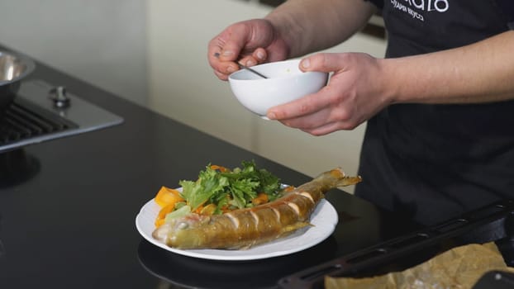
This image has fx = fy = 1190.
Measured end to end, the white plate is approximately 0.25 m.
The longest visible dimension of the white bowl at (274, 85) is 0.13 m.
